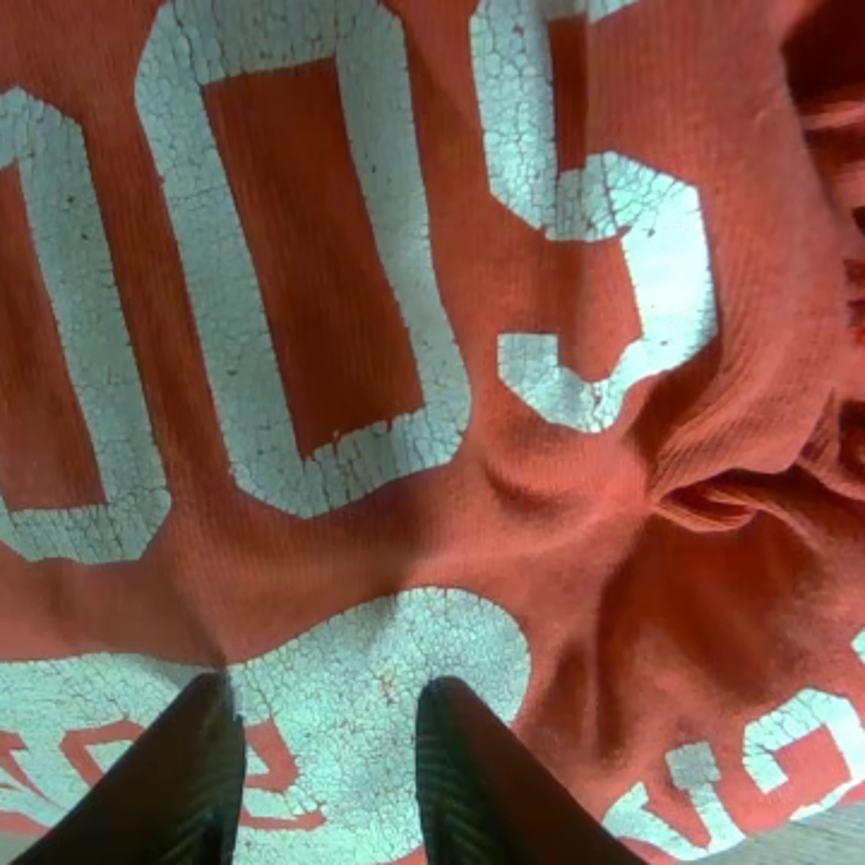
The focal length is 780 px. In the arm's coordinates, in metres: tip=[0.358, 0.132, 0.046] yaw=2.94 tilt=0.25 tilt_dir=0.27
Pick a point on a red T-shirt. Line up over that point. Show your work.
Red T-shirt: at (335, 347)
Where the gripper would land: (334, 677)
Error right in the image ≈ -0.002 m
Error up in the image ≈ 0.044 m
Image right, in the arm's axes = (cos(yaw), sin(yaw)) = (cos(2.94), sin(2.94)) = (-0.980, 0.200)
Image up, in the arm's axes = (-sin(yaw), cos(yaw)) = (-0.200, -0.980)
Move = error right × image right + error up × image up = -0.002 × (-0.980, 0.200) + 0.044 × (-0.200, -0.980) = (-0.007, -0.044) m
Goal = tip + move = (0.358, 0.132) + (-0.007, -0.044) = (0.351, 0.088) m
Distance to move = √((-0.007)² + (-0.044)²) = 0.045 m
Lined up already (within 0.02 m)? 0.045 ≥ 0.02, so no
